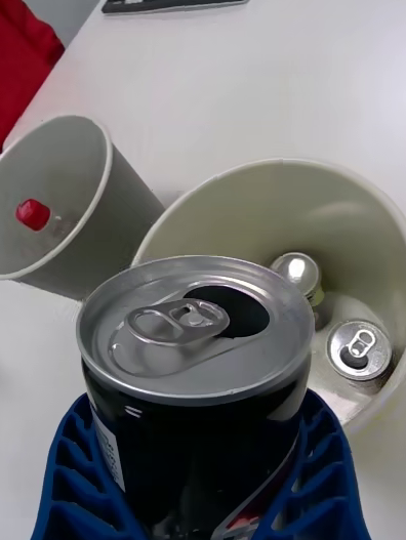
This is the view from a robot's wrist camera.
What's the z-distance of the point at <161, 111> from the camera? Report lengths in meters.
approximately 0.737 m

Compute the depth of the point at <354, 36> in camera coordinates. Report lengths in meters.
approximately 0.605 m

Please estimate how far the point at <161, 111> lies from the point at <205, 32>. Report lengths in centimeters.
approximately 19.5 cm

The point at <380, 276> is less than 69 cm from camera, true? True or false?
true

